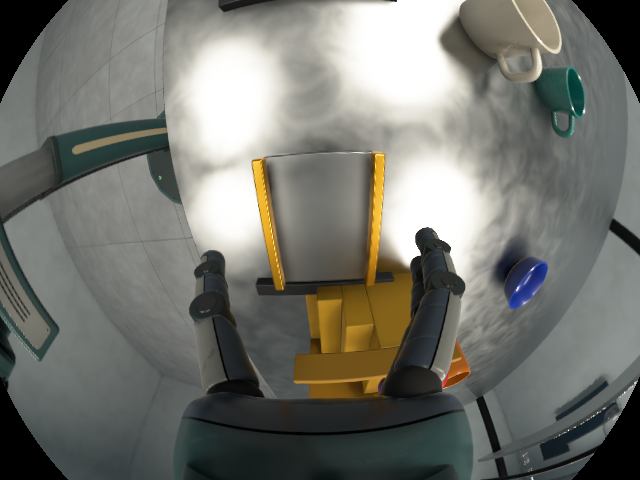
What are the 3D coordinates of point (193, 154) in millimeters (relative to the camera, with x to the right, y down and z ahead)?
(-138, -93, 187)

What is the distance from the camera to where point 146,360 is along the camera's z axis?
253.7cm

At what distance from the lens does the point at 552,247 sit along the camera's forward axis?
0.255 metres

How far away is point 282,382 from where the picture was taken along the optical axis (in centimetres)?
45.3

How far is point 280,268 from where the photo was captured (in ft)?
0.701

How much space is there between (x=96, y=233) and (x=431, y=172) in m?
2.511

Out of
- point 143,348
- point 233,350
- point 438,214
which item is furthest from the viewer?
point 143,348

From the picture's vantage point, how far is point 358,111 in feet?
0.563

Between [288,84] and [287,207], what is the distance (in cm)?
12.1

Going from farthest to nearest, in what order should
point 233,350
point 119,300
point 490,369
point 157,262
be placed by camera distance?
point 119,300
point 157,262
point 490,369
point 233,350

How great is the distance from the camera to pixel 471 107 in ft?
0.518

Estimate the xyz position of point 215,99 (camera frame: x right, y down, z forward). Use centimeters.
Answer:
(-10.5, -14.2, 16.0)

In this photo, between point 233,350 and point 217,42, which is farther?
point 217,42

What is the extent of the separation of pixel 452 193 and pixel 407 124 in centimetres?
9.9

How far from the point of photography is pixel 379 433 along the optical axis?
0.024 metres

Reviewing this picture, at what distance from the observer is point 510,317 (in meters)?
0.362

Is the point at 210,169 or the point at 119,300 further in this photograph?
the point at 119,300

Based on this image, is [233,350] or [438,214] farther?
[438,214]

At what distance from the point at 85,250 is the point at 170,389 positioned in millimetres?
3074

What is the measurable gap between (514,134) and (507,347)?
743mm

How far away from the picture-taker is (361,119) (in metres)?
0.176

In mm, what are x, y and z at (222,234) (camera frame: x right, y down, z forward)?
(-119, -7, 237)

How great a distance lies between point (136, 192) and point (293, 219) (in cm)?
156.5
